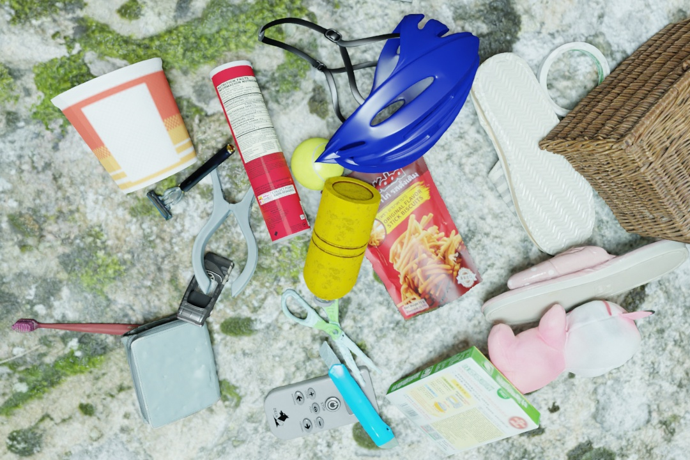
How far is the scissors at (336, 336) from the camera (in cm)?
78.6
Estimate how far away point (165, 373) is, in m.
0.725
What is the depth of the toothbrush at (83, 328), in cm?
76.3
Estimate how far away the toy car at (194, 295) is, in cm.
74.3
